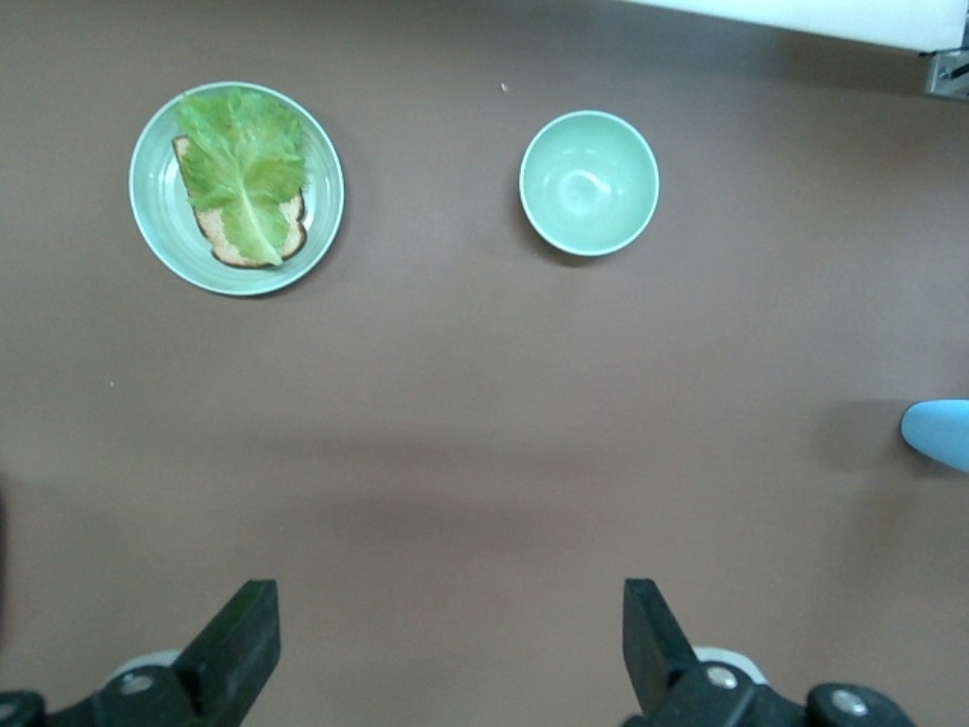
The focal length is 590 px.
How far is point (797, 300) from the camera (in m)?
0.633
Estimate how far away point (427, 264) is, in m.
0.599
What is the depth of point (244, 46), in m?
0.566
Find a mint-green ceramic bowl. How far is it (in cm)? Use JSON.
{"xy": [591, 173], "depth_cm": 59.1}
